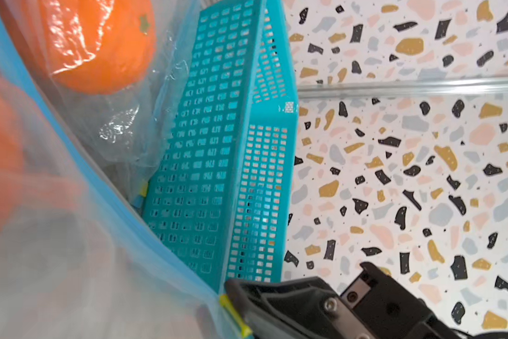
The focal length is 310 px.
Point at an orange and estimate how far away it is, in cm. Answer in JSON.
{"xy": [97, 37], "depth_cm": 14.8}
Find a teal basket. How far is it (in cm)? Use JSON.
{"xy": [217, 201], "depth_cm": 25.3}
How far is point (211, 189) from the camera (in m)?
0.257
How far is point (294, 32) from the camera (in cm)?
74.7
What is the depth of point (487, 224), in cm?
73.3
